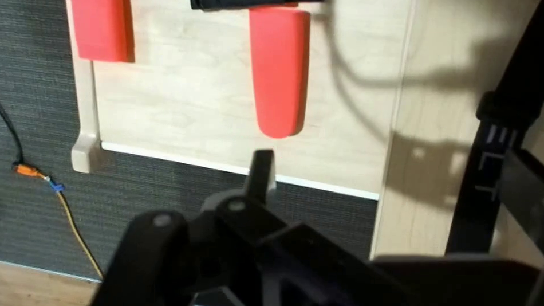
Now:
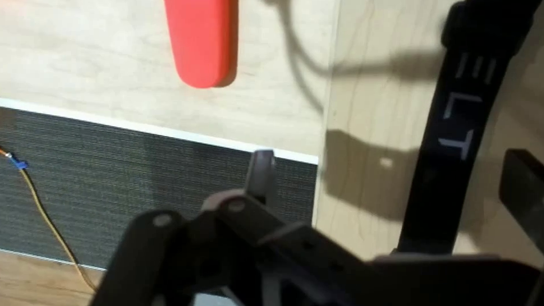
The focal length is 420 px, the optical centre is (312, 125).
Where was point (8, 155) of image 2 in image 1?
[47, 178]
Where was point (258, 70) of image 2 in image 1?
[321, 123]
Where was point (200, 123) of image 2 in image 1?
hidden
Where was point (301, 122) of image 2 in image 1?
[355, 164]
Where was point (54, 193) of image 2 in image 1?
[88, 214]
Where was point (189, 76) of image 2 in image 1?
[268, 129]
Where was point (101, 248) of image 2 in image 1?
hidden
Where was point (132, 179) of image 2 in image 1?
[162, 201]
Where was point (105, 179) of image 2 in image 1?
[137, 200]
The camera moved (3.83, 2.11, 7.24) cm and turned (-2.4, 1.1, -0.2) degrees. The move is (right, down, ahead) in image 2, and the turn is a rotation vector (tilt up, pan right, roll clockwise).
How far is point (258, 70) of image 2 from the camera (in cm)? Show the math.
Same point in image 1: (321, 123)
Lens distortion: small
With the camera's turn undone = (321, 123) rotated by (2.4, -1.1, 0.2) degrees = (313, 105)
Shift in x = 313 - 258 = 55 px
Pixels from centre = 313 - 312 = 1 px
Depth = (focal length * move right - pixels from centre * move ahead) / shift = (420 * 3.83 - 1 * 7.24) / 55 = (1608.6 - 7.24) / 55 = 1601.36 / 55 = 29.1 cm
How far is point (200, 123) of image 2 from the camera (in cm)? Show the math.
Same point in image 1: hidden, so can't triangulate
Estimated depth: about 31.3 cm
